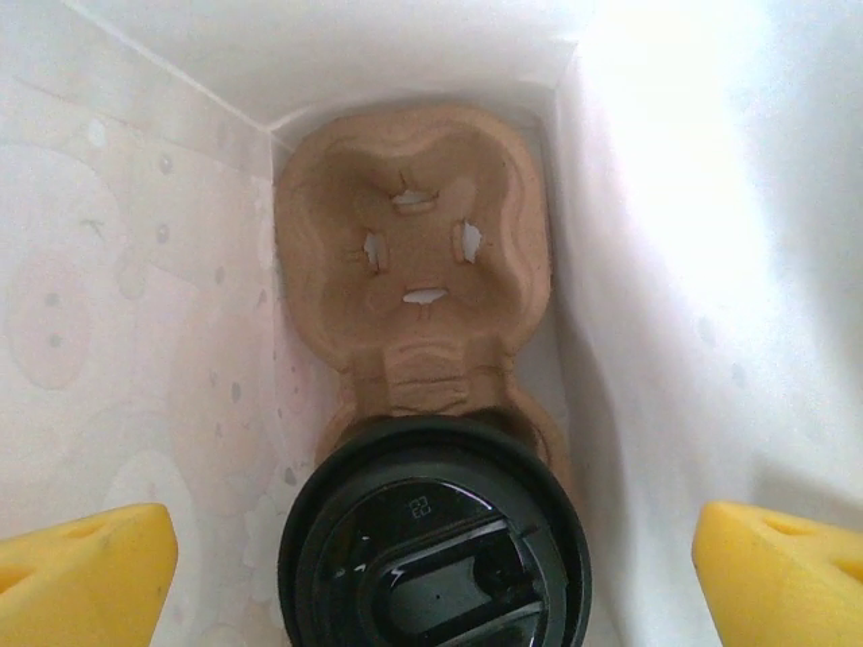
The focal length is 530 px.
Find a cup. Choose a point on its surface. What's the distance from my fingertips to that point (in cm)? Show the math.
Where the fingertips would meet: at (435, 529), depth ≈ 9.3 cm
Cup: at (434, 541), depth ≈ 13.4 cm
Forward = object depth - fingertip depth = 13.4 - 9.3 = 4.1 cm
Right of the fingertips ≈ 0.0 cm
Down from the fingertips ≈ 1.8 cm
Straight-line distance = √(forward² + right² + down²) = √(4.1² + 0.0² + 1.8²) = 4.5 cm
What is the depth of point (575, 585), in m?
0.14
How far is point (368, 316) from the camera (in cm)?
22.7
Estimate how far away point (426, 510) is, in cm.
13.6
